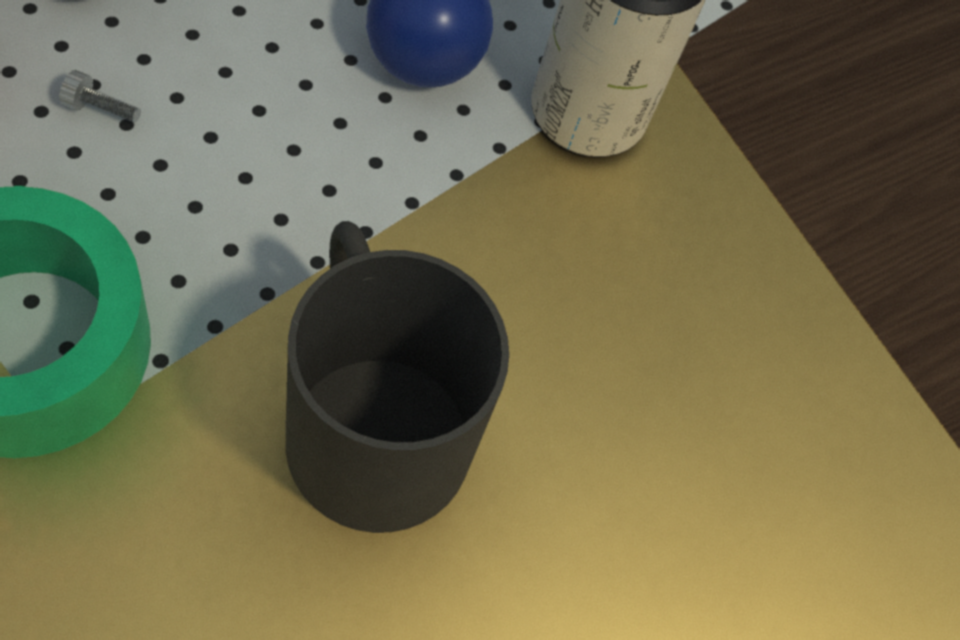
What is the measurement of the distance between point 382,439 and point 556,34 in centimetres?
21.9

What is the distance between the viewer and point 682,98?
0.683 meters

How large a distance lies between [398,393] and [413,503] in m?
0.073

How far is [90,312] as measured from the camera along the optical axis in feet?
1.866

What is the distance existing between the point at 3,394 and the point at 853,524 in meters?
0.390

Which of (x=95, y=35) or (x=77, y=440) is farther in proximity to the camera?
(x=95, y=35)

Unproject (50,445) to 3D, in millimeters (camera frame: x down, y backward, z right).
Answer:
(55, -528, -188)

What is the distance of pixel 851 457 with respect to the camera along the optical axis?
1.953 ft

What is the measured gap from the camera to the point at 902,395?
2.021ft

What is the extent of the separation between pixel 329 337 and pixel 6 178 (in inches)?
7.65

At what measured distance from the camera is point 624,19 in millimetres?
555

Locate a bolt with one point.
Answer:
[84,94]

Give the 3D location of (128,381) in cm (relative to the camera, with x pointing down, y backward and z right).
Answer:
(2.7, -53.7, -15.6)

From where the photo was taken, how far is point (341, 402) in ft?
1.848

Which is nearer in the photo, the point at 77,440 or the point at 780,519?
the point at 77,440

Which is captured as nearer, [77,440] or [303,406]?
[303,406]

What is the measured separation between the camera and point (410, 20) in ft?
1.982

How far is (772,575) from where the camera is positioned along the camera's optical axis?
1.841ft
